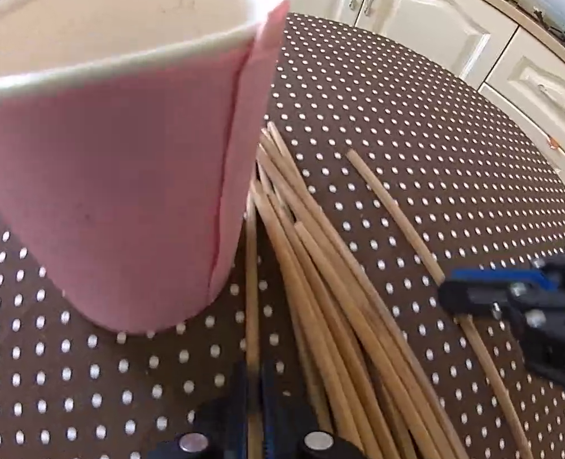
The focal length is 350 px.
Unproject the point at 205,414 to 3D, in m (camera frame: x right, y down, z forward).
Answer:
(-0.020, 0.049, 0.082)

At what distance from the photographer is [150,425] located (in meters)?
0.108

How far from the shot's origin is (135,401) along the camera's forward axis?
11.2 cm

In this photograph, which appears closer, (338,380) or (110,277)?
(110,277)

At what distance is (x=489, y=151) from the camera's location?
0.891 ft

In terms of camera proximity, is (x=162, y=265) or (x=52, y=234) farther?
(x=162, y=265)

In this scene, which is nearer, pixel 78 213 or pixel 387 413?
pixel 78 213

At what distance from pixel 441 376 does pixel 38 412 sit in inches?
7.07

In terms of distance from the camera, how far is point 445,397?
13.8 cm

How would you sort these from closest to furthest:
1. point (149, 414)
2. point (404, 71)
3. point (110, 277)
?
point (110, 277) → point (149, 414) → point (404, 71)

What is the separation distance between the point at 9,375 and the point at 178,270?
0.093m

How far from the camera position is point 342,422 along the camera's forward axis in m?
0.116

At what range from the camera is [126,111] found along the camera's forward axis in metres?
0.051

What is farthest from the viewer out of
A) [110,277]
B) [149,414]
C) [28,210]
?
[149,414]

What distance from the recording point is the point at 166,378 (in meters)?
0.119

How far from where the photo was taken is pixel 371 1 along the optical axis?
851mm

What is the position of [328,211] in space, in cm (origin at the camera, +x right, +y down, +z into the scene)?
(2.4, -0.9, 18.0)

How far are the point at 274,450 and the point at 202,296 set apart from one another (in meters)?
0.067

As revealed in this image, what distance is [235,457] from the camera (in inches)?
2.67

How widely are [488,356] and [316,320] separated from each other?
10.2cm

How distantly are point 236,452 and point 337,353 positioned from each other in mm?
70

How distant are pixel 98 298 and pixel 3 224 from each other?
0.302 feet

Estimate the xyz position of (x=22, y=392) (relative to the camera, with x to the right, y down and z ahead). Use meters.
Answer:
(-0.104, 0.061, 0.100)
